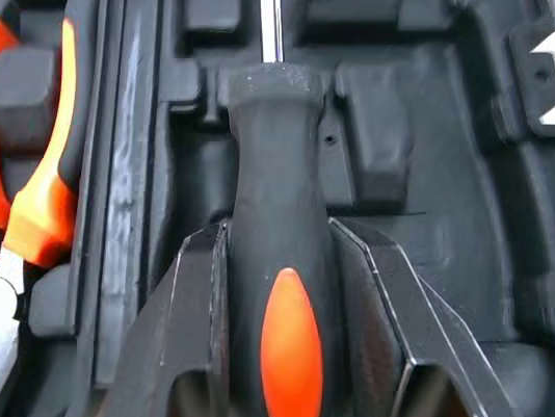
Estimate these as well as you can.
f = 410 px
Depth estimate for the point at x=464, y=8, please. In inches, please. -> It's about 5.9 in away.
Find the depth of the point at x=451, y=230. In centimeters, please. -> I'd estimate 14.2 cm.
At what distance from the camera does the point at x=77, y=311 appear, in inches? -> Roughly 4.2 in.
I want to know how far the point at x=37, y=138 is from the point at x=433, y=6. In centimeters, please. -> approx 15.1 cm
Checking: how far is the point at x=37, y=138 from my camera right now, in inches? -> About 5.4 in from the camera.
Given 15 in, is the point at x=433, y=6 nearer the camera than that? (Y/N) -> Y
